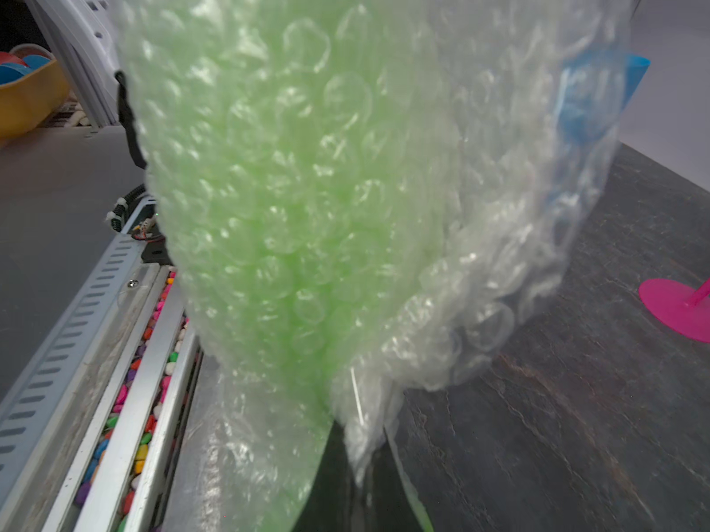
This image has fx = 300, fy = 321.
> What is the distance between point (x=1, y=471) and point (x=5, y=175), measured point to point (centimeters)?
47.1 cm or so.
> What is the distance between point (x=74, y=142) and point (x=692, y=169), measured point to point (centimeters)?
107.6 cm or so.
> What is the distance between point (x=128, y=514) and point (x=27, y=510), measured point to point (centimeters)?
6.3 cm or so.
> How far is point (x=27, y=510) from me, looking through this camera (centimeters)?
It's 18.9 cm away.
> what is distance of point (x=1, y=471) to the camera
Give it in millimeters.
202 mm from the camera.
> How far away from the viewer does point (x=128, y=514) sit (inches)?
About 7.5 in from the camera.
